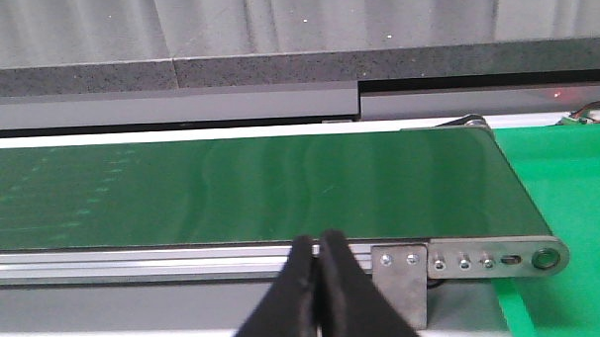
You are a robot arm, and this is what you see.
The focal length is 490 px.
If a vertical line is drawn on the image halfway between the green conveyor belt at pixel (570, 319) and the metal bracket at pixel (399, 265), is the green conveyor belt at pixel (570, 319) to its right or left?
Right

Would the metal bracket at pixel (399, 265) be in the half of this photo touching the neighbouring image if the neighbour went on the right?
Yes

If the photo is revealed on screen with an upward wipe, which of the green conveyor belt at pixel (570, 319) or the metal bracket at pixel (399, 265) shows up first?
The green conveyor belt

